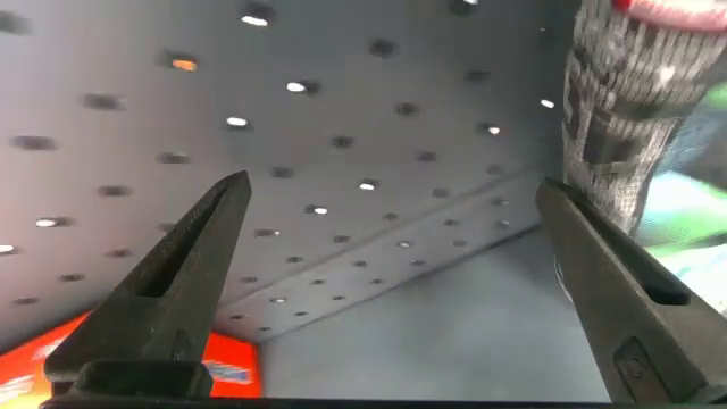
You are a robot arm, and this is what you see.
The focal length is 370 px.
The segment joining the surface at 197,282 and the surface at 244,328 has a length of 6.0 inches.
The actual distance between the surface at 160,116 and the surface at 553,83 is close to 5.4 inches.
Between the surface at 160,116 and the surface at 553,83, the one closer to the camera is the surface at 160,116.
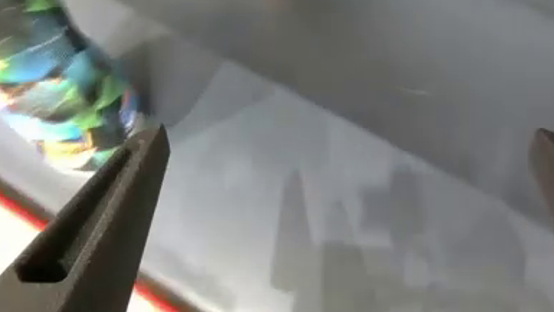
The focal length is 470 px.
The segment joining the surface at 389,28 and the surface at 120,49 has a length of 7.7 inches.
The actual distance between the surface at 287,160 and the surface at 138,23 is close to 6.0 inches.
Between the surface at 81,148 and the surface at 138,23, the one closer to the camera is the surface at 81,148.
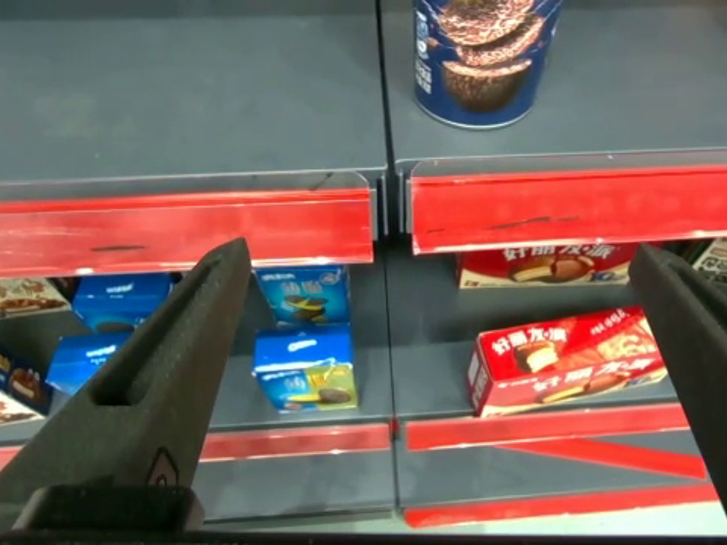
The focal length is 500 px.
The segment joining the surface at 380,495 and the surface at 524,477 has a length of 9.7 inches.
The actual distance between the surface at 435,476 and the surface at 5,43 is close to 29.6 inches.
Between the surface at 380,495 and the surface at 299,105, the one closer to the camera is the surface at 299,105.
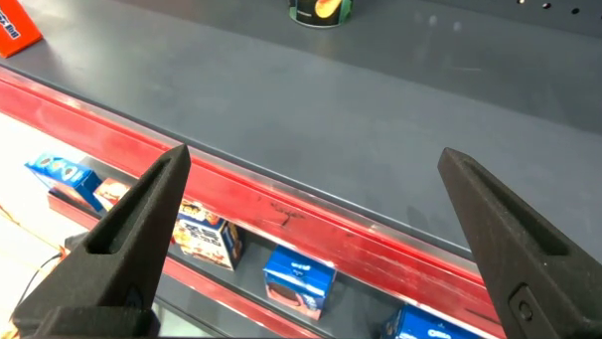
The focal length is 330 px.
The segment joining the surface at 156,10 and the surface at 473,234 has a length of 15.6 inches.
The actual distance between the surface at 288,159 and the surface at 412,131 is close to 4.2 inches.
Between the surface at 473,234 and the surface at 389,235, the one closer to the camera is the surface at 473,234.
